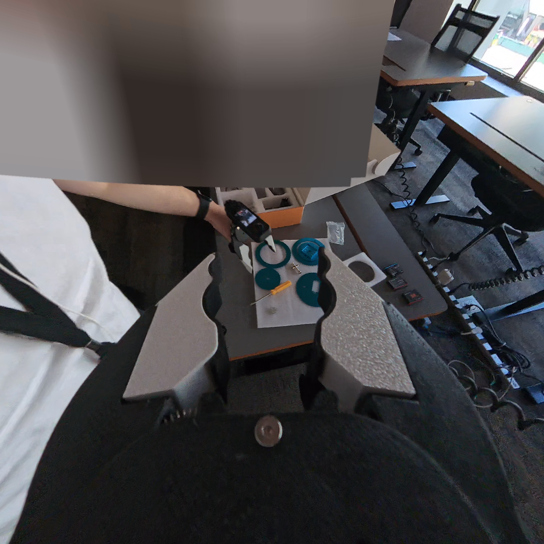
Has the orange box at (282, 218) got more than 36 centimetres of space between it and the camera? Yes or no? yes
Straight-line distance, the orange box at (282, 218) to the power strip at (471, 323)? 139.9 centimetres
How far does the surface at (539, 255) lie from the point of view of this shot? 175.1 centimetres
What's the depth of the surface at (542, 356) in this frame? 133.6 centimetres
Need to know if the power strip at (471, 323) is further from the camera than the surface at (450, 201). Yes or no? no
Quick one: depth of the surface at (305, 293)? 70.0 centimetres
